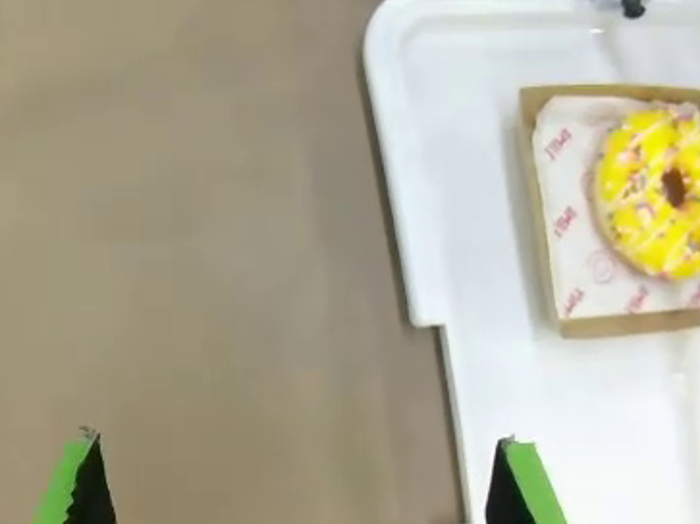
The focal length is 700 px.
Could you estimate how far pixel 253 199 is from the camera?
348mm

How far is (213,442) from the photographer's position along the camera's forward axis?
32.6cm

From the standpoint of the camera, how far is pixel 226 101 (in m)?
0.355

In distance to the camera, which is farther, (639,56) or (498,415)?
(639,56)

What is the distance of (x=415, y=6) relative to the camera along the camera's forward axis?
35.6cm

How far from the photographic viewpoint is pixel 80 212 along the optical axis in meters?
0.333

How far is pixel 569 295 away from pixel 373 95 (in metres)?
0.146

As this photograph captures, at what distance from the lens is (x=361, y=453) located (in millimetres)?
336

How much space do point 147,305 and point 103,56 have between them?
0.138 m

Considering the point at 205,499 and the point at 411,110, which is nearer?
the point at 205,499

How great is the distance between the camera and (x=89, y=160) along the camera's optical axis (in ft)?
1.111

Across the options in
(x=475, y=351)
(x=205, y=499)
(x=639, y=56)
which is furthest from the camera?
(x=639, y=56)

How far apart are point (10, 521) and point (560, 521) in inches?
11.46

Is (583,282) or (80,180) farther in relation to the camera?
(583,282)

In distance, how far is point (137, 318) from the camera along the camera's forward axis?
1.081 feet

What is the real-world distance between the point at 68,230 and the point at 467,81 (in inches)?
8.81

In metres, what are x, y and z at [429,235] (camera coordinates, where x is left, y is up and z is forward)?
(-0.038, 0.012, 0.336)

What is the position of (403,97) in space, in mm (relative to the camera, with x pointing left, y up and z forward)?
(-28, 83, 348)

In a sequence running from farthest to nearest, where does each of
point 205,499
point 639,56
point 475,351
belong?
point 639,56, point 475,351, point 205,499

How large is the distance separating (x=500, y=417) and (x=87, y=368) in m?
0.206

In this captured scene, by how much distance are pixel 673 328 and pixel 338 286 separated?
7.34 inches

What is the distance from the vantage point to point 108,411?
0.320m

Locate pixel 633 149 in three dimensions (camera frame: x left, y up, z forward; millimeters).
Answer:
(-152, 59, 350)
